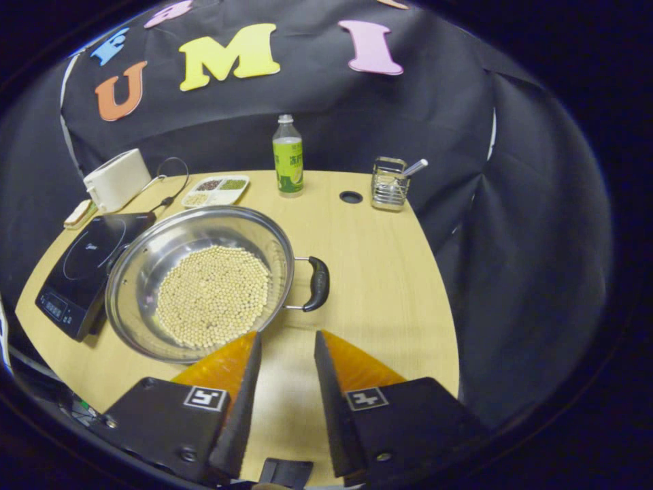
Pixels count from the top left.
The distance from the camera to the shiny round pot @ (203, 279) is 28.7 centimeters.
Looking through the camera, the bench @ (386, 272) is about 34.1 centimeters away.
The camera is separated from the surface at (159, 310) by 23.3 centimeters.
